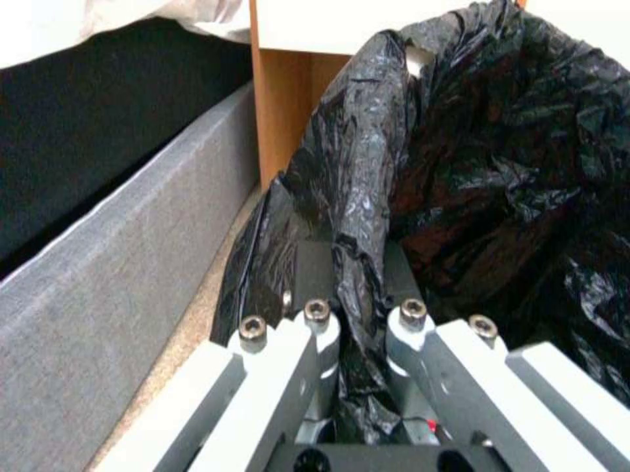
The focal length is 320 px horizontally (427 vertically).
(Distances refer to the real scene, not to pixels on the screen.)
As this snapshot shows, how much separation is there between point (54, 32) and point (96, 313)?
8.04 inches

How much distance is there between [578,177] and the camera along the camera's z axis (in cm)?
18.7

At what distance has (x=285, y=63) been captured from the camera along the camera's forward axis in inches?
23.99

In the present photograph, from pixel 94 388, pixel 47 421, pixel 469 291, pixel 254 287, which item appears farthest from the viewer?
pixel 94 388

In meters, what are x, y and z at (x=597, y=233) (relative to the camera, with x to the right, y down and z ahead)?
(0.174, -0.001, 0.194)

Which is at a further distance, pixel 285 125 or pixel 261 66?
pixel 285 125

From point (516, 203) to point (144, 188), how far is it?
1.306 feet

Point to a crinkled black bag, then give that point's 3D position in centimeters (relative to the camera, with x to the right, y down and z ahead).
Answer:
(499, 151), at (10.8, -3.7, 18.6)

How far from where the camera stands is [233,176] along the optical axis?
2.035 feet

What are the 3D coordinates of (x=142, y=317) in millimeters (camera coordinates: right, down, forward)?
(-220, 79, 407)

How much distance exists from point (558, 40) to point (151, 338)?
0.47 meters

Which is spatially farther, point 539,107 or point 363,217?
point 539,107

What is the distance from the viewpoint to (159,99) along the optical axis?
0.45m

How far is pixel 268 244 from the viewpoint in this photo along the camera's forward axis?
0.481 ft

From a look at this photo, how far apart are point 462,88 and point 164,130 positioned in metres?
0.43

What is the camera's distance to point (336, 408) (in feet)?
0.33

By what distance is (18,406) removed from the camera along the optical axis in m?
0.27

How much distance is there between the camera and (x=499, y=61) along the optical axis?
6.00 inches
